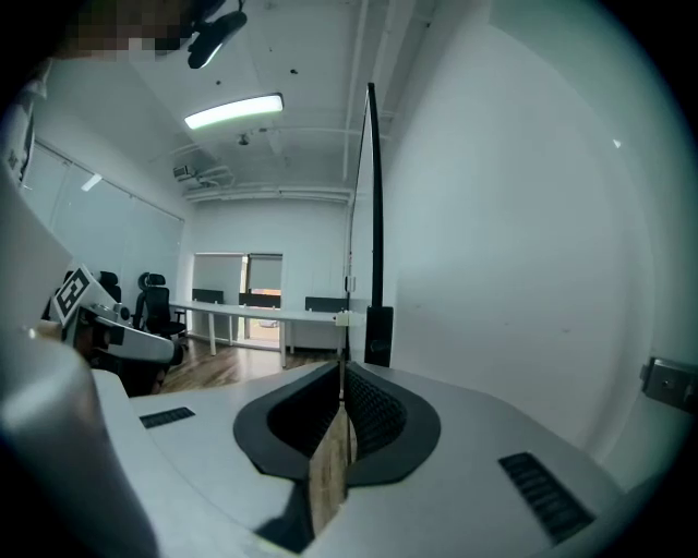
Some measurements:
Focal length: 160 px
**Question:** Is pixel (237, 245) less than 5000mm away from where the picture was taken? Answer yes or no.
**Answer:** Yes.

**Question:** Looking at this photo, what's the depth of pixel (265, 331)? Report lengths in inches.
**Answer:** About 109.7in.

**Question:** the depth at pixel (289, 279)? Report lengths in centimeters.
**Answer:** About 277.8cm.

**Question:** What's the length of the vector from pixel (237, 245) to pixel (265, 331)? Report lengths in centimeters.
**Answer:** About 170.4cm.

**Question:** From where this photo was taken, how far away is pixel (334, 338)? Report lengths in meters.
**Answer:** About 2.744m.

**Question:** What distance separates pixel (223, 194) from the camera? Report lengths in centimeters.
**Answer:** About 247.2cm.

